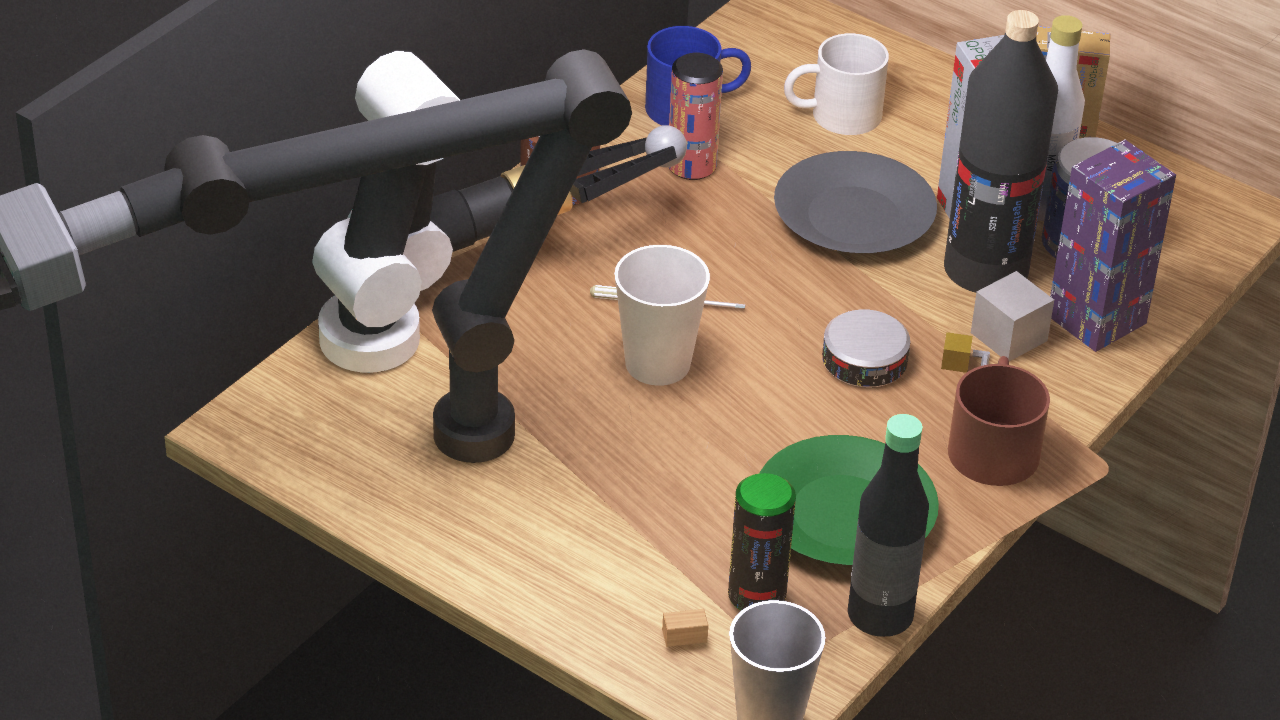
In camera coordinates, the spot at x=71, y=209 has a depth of 8.0 feet.
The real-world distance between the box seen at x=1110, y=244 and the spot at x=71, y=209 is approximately 3.3 feet.
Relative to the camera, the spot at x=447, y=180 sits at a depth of 10.5 feet.
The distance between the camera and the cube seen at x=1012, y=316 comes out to 9.2 feet.
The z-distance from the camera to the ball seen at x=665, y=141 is 9.5 feet.
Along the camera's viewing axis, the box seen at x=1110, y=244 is 9.1 feet out.
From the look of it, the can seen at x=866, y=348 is 9.2 feet from the camera.
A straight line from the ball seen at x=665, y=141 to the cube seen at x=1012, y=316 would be 1.3 feet long.
